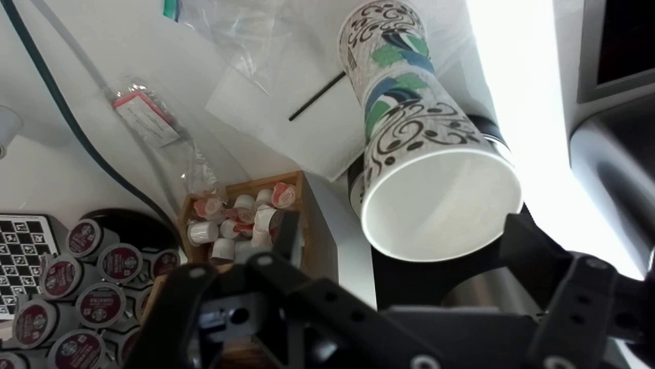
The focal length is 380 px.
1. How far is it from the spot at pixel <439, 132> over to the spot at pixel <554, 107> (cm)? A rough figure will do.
31 cm
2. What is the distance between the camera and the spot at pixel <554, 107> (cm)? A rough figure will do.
43 cm
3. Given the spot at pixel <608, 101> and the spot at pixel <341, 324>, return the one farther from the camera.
The spot at pixel <608, 101>
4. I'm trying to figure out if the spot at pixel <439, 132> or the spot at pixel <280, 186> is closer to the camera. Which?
The spot at pixel <439, 132>
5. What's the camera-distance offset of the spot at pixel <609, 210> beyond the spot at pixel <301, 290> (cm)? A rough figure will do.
33 cm
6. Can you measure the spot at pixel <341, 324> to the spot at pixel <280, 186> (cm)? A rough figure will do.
42 cm
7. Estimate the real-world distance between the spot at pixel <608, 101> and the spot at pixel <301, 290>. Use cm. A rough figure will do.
48 cm
